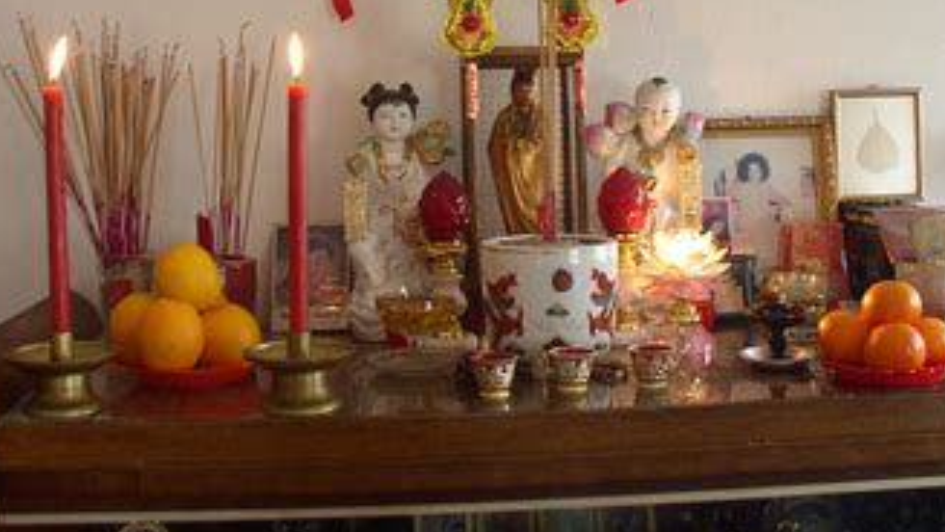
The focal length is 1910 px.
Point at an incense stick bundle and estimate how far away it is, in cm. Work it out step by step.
Pixel: (102, 128)
Edge pixels: (73, 27), (137, 255)
Apparent size = sqrt((137 - 73)^2 + (255 - 27)^2) = 237 px
True size ≈ 29.5 cm
Depth = focal length * true size / apparent size = 1910 * 29.5 / 237 = 237.7 cm
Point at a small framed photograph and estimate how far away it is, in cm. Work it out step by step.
Pixel: (770, 177)
Edge pixels: (764, 273), (767, 119)
Apparent size = sqrt((767 - 764)^2 + (273 - 119)^2) = 154 px
True size ≈ 19.9 cm
Depth = focal length * true size / apparent size = 1910 * 19.9 / 154 = 246.8 cm
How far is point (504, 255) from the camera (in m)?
2.14
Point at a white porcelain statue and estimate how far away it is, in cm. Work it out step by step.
Pixel: (388, 203)
Edge pixels: (374, 339), (403, 85)
Apparent size = sqrt((403 - 374)^2 + (339 - 85)^2) = 256 px
True size ≈ 31.2 cm
Depth = focal length * true size / apparent size = 1910 * 31.2 / 256 = 232.8 cm
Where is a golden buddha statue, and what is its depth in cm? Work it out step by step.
Pixel: (518, 157)
Edge pixels: (518, 70), (518, 232)
Apparent size = 232 - 70 = 162 px
True size ≈ 19.7 cm
Depth = focal length * true size / apparent size = 1910 * 19.7 / 162 = 232.3 cm
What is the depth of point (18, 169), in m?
2.42
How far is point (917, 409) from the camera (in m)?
2.03
